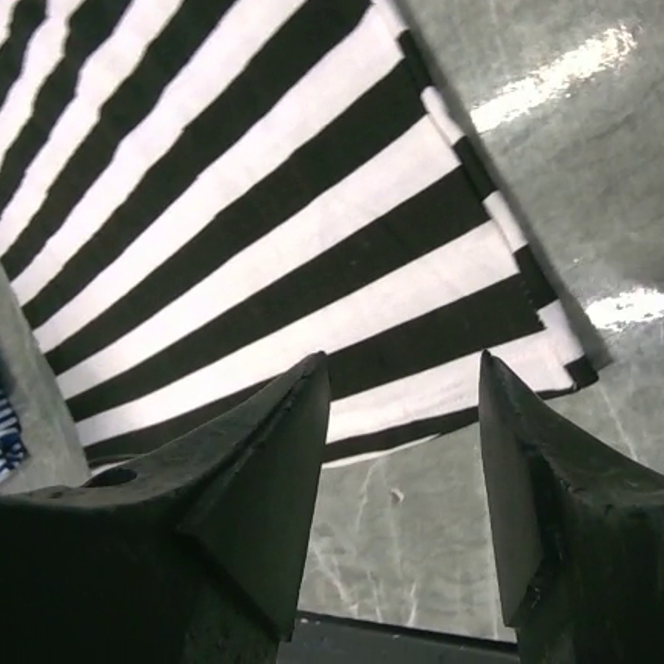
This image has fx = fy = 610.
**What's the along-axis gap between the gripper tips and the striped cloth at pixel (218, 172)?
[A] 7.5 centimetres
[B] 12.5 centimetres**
B

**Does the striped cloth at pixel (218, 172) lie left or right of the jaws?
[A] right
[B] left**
B

